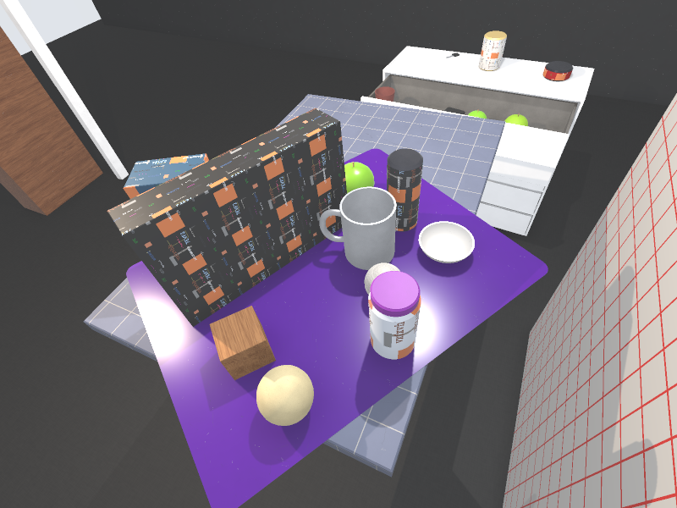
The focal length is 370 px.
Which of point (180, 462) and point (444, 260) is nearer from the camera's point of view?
point (444, 260)

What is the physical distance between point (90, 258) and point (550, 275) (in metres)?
2.065

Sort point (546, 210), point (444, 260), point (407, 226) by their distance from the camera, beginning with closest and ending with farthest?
point (444, 260)
point (407, 226)
point (546, 210)

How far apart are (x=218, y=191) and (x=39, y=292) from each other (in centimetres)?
174.0

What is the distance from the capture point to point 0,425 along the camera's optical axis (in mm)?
1289

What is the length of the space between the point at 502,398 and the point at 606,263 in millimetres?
619

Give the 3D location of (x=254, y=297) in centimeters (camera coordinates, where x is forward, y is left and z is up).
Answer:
(57.0, 13.0, -6.7)

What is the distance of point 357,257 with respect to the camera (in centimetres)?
56.9

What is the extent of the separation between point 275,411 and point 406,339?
17.0 centimetres

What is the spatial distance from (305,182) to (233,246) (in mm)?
135

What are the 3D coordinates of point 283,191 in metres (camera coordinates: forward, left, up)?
(0.513, 0.076, 0.086)

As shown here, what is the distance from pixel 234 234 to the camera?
1.633 feet

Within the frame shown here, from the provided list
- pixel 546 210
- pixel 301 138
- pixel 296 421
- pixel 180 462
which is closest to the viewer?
pixel 296 421

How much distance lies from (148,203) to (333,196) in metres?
0.268

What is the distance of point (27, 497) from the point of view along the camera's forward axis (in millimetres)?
1134

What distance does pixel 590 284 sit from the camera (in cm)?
83.3

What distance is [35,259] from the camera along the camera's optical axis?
1.815m

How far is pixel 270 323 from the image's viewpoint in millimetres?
537

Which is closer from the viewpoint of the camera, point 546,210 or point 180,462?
point 180,462

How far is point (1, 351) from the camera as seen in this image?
1.485 m

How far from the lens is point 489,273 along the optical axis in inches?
22.05

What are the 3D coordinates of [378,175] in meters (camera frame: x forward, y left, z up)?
(0.736, -0.080, 0.156)

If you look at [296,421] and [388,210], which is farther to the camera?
[388,210]
